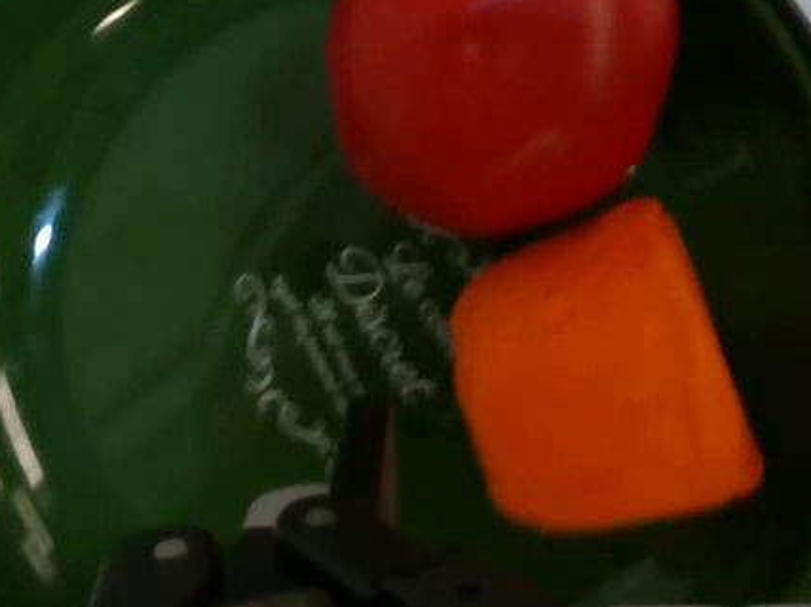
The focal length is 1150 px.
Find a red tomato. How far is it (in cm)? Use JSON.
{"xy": [498, 44], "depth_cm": 19.9}
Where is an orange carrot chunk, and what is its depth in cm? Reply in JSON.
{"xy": [604, 370], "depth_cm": 20.9}
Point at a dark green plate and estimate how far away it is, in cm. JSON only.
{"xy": [69, 245], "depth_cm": 28.0}
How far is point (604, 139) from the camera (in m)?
0.208
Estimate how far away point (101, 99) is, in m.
0.277
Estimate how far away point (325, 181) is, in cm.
27.3
